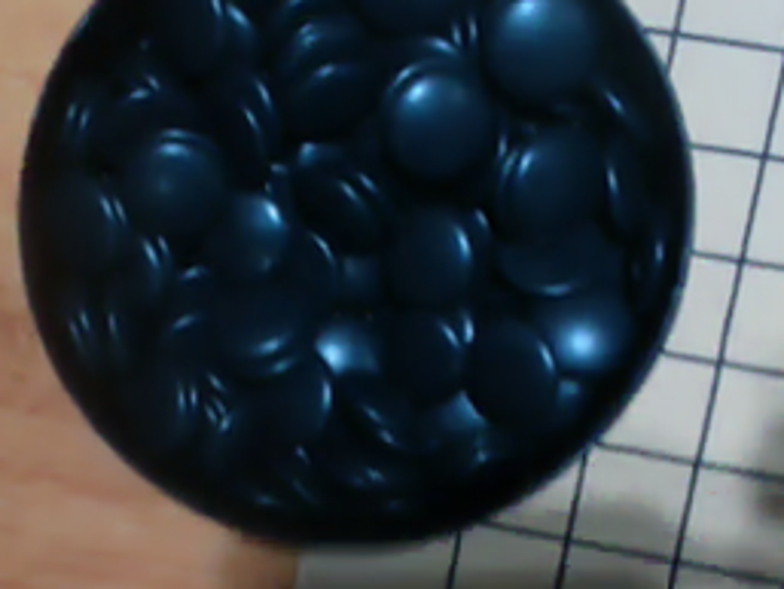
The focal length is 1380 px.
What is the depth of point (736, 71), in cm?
29.7
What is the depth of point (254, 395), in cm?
28.0
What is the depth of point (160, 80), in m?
0.273
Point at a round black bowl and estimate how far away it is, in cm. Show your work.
Position in the image: (355, 187)
Opposite edges: (22, 210), (687, 210)
Size in the image = 687 - 22 = 665 px
Physical size ~ 12.7 cm
Depth = focal length * physical size / size in the image = 1380 * 12.7 / 665 = 26.4 cm
